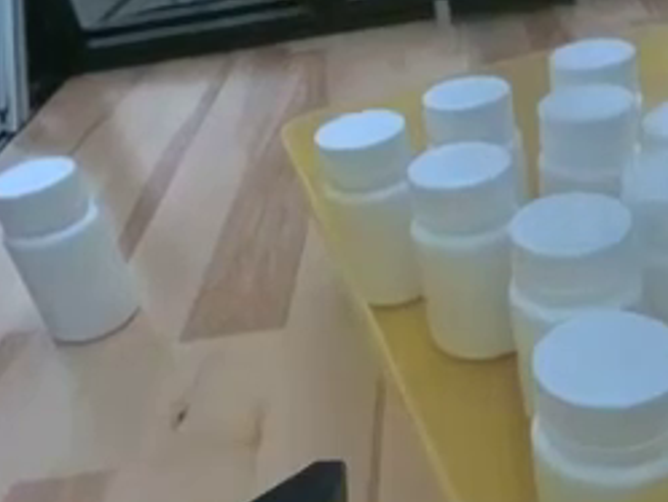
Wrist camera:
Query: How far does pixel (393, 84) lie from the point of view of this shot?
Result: 596 mm
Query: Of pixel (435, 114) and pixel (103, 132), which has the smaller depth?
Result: pixel (435, 114)
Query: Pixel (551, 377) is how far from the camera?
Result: 192 mm
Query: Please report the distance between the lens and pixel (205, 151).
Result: 556 mm
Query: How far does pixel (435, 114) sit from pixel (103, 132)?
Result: 354 mm
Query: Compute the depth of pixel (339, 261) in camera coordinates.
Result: 347 mm
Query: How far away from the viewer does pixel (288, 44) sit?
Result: 724 mm
